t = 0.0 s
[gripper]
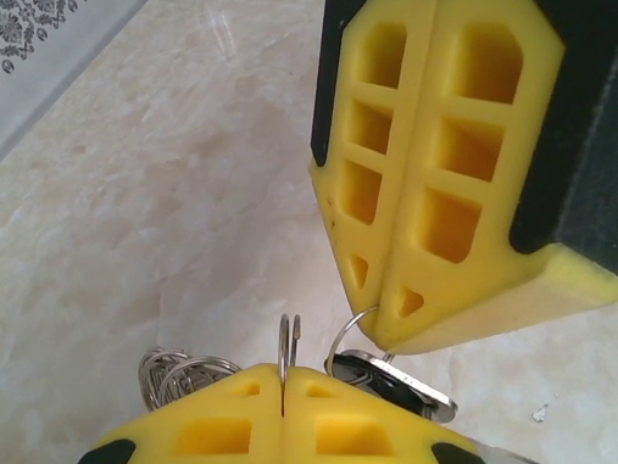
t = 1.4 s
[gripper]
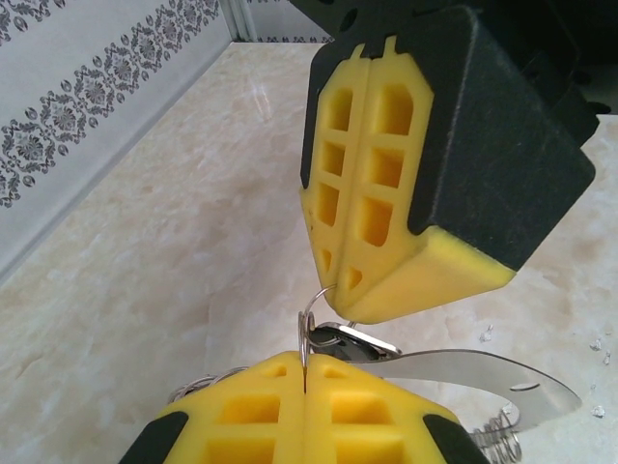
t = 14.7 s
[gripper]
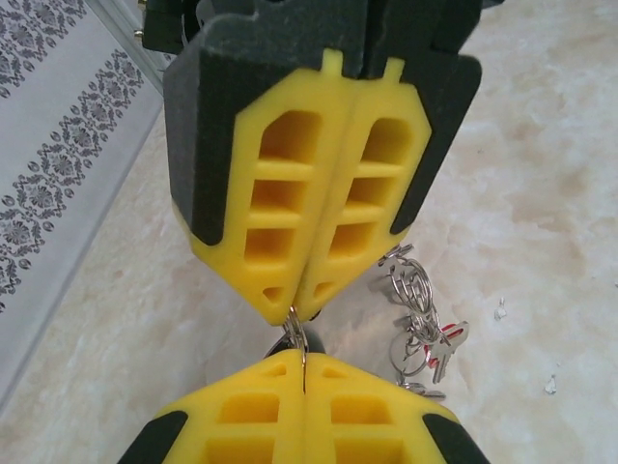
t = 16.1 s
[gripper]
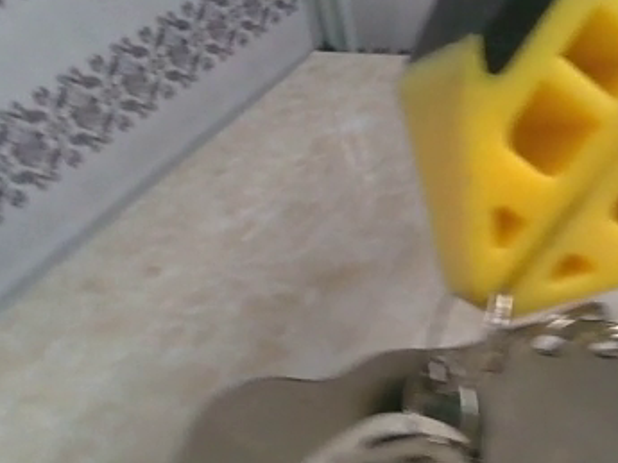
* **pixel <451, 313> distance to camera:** 41 centimetres
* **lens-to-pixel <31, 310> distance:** 52 centimetres
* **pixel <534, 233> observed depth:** 10 centimetres
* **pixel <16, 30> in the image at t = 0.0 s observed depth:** 50 centimetres
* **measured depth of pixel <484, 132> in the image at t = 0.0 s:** 7 centimetres
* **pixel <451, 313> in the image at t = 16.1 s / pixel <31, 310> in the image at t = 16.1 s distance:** 30 centimetres
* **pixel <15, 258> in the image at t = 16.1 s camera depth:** 57 centimetres
